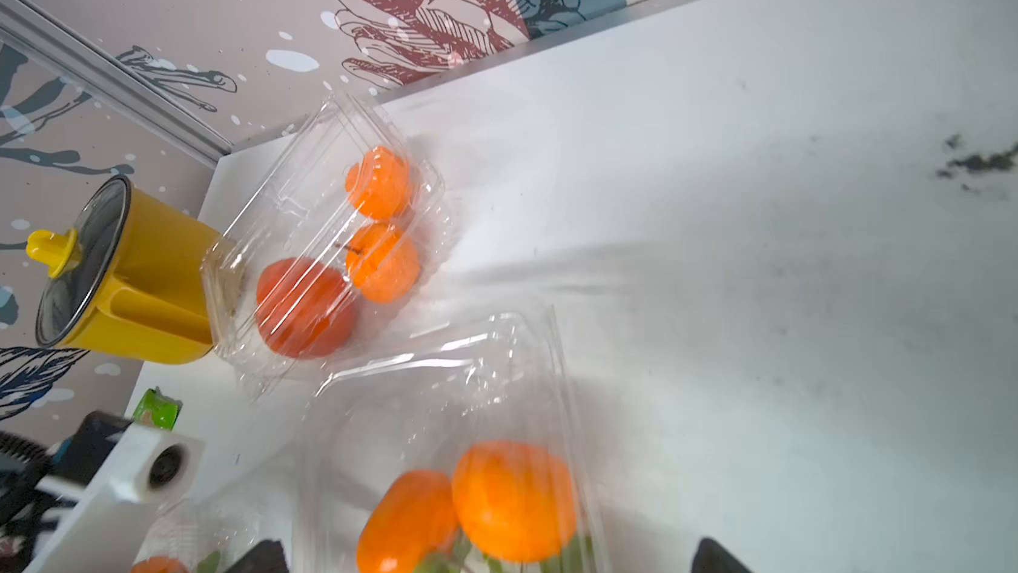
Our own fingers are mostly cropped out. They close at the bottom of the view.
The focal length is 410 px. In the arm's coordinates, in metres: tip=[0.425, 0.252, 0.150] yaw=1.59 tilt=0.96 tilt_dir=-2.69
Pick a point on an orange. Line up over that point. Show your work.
Orange: pixel (511, 480)
Where the gripper would land: (630, 530)
Gap right in the picture ≈ -0.039 m
Gap up in the picture ≈ 0.021 m
Picture right, in the arm's axes = (cos(yaw), sin(yaw)) = (cos(1.59), sin(1.59)) = (-0.019, 1.000)
Picture up, in the arm's axes = (-sin(yaw), cos(yaw)) = (-1.000, -0.019)
Move = gap right × picture right + gap up × picture up = -0.039 × (-0.019, 1.000) + 0.021 × (-1.000, -0.019) = (-0.020, -0.039) m
Target = tip + move = (0.425, 0.252) + (-0.020, -0.039) = (0.405, 0.213) m
Distance to move = √((-0.020)² + (-0.039)²) = 0.044 m
Lined up to begin with (within 0.02 m)? 0.044 ≥ 0.02, so no
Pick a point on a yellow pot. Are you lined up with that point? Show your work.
Yellow pot: pixel (123, 303)
Where the gripper would land: (630, 530)
Gap right in the picture ≈ -0.382 m
Gap up in the picture ≈ 0.156 m
Picture right, in the arm's axes = (cos(yaw), sin(yaw)) = (cos(1.59), sin(1.59)) = (-0.019, 1.000)
Picture up, in the arm's axes = (-sin(yaw), cos(yaw)) = (-1.000, -0.019)
Move = gap right × picture right + gap up × picture up = -0.382 × (-0.019, 1.000) + 0.156 × (-1.000, -0.019) = (-0.149, -0.385) m
Target = tip + move = (0.425, 0.252) + (-0.149, -0.385) = (0.276, -0.133) m
Distance to move = √((-0.149)² + (-0.385)²) = 0.413 m
Lined up (within 0.02 m)? 0.413 ≥ 0.02, so no
